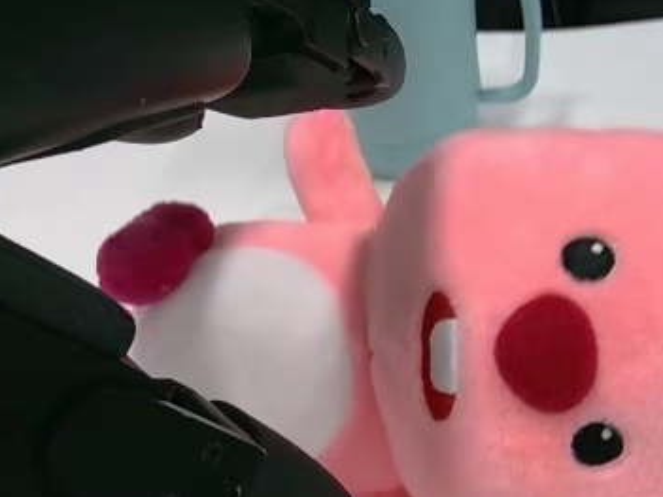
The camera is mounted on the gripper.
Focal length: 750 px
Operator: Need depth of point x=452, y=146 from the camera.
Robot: 18.3cm from the camera.
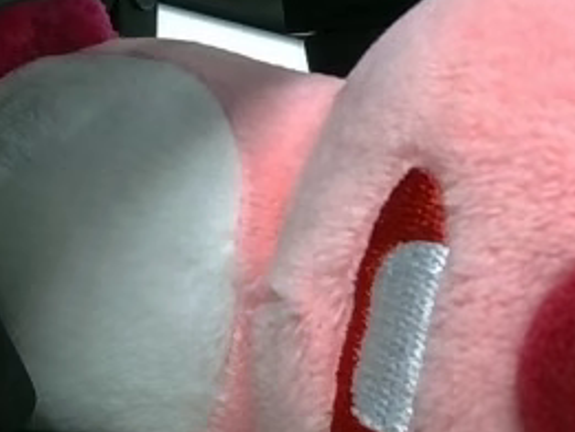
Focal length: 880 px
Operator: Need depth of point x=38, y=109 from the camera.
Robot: 10.6cm from the camera.
